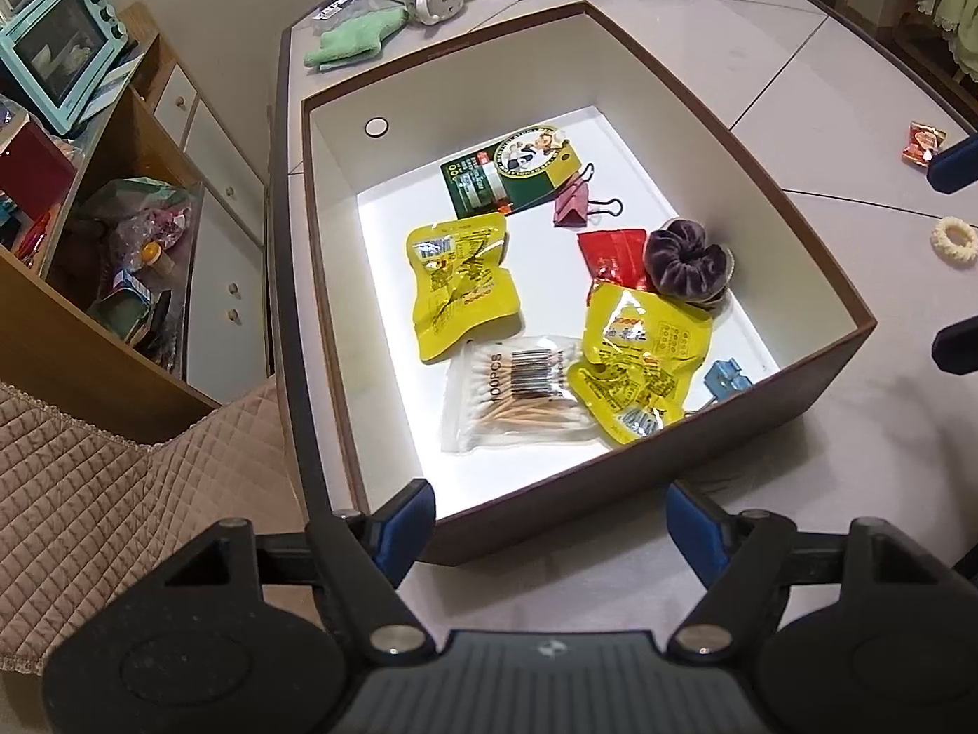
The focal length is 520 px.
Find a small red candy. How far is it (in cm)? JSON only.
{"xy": [925, 144], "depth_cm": 38.7}
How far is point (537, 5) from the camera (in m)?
0.578
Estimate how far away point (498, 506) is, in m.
0.203
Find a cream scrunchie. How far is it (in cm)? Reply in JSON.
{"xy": [954, 241], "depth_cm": 35.0}
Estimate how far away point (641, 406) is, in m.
0.311
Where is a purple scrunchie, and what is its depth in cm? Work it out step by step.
Location: (684, 260)
Edges: (644, 248), (732, 275)
Size in the image = √((732 - 644)² + (275 - 248)²) = 92 px
Actual size ≈ 6.0 cm
Distance from the camera = focal length · actual size / size in the image = 520 · 6.0 / 92 = 33.9 cm
